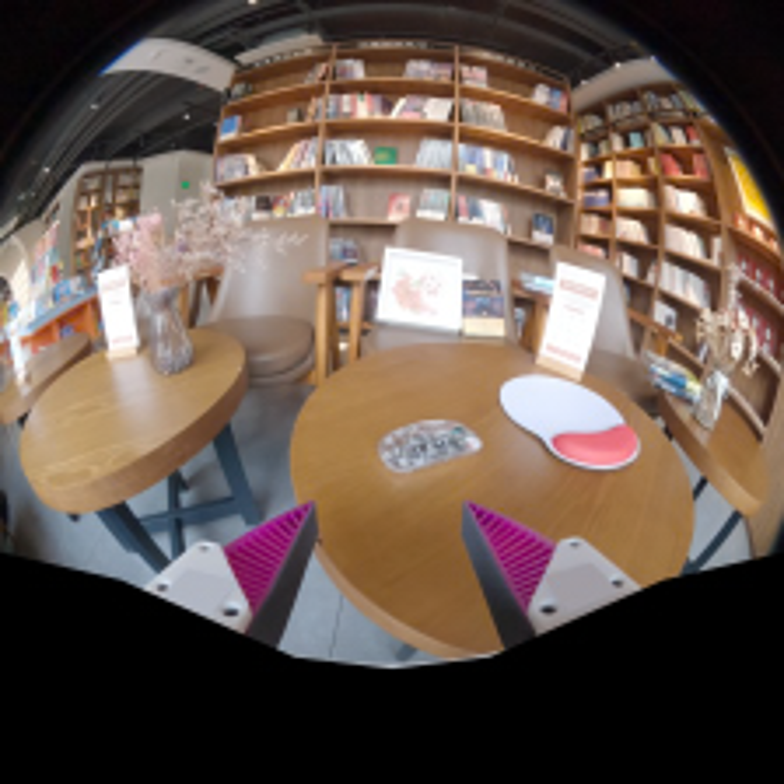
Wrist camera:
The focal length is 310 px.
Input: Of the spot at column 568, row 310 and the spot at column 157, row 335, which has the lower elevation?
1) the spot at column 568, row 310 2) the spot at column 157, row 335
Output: 2
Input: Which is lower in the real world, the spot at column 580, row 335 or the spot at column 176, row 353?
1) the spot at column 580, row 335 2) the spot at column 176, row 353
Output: 2
